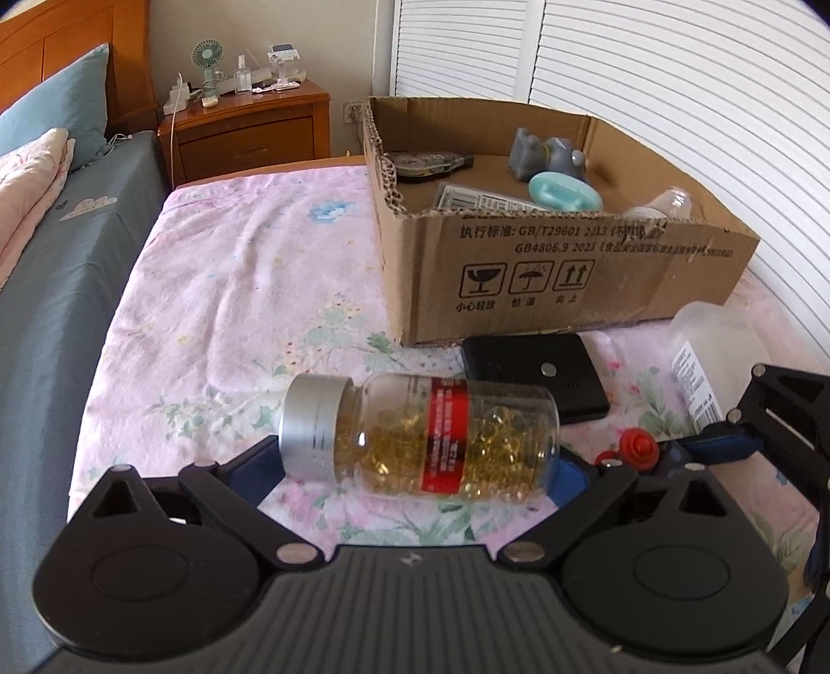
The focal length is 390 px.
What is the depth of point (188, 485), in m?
0.079
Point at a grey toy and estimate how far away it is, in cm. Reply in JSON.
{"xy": [531, 155], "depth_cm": 29.3}
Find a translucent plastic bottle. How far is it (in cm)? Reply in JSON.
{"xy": [396, 434], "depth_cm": 11.5}
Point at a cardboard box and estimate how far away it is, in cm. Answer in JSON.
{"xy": [459, 272], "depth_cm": 16.2}
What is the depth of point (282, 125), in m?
0.876
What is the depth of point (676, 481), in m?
0.076
